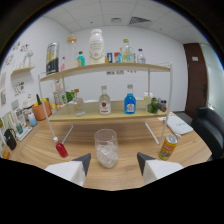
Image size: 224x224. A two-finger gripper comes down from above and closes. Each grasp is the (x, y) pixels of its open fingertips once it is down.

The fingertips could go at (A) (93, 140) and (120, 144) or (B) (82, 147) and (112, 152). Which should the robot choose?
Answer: A

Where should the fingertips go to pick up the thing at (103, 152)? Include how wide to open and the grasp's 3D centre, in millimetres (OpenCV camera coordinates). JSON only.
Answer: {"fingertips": [[92, 144], [120, 141]], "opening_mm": 85, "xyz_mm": [-16, 90, 245]}

